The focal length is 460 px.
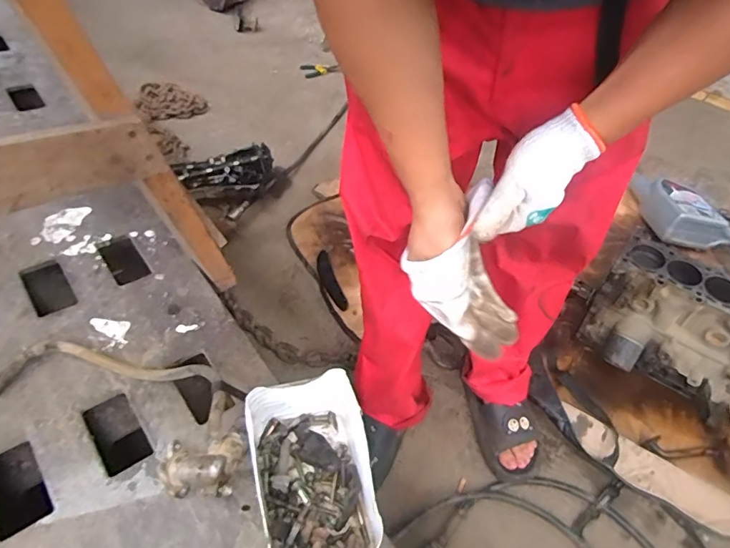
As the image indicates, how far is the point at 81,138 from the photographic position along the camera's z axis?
20.29 inches

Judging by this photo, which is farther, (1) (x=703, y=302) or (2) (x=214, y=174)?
(2) (x=214, y=174)

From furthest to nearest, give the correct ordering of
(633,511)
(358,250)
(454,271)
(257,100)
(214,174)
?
1. (257,100)
2. (214,174)
3. (633,511)
4. (358,250)
5. (454,271)

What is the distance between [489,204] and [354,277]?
0.736 metres

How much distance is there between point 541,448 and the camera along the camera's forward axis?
0.876 m

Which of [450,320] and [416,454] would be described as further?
[416,454]

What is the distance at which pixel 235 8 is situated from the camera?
246.5 cm

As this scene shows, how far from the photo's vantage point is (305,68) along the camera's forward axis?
6.901 ft

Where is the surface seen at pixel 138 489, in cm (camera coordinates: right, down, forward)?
(-26.7, 25.7, 58.1)

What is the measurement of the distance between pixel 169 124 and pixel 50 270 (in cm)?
100.7

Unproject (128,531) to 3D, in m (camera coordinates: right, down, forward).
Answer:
(-0.264, 0.291, 0.551)

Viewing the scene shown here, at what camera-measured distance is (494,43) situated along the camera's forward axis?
47.0 cm

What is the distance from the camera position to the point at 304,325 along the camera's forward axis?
1071mm

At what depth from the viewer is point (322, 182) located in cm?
144.3

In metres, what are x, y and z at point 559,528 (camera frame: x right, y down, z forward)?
(0.335, 0.438, 0.763)

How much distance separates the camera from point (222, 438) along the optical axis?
57.7 centimetres

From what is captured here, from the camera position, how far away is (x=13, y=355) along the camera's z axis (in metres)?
0.673

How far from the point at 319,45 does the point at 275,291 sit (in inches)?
63.03

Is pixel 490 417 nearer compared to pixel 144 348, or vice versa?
pixel 144 348

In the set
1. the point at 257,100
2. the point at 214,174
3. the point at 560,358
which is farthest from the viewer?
the point at 257,100

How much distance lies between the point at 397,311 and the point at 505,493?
0.413m

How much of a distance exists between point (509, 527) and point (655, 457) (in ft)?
1.100

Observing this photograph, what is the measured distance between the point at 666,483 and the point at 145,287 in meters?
0.978
